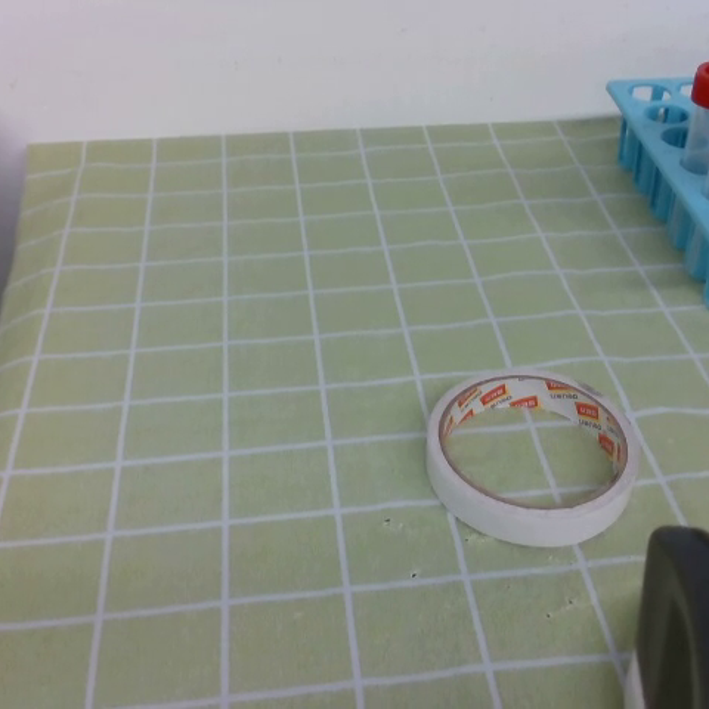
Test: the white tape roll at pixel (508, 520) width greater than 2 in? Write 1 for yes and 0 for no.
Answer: 1
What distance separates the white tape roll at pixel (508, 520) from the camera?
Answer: Close to 15.4 in.
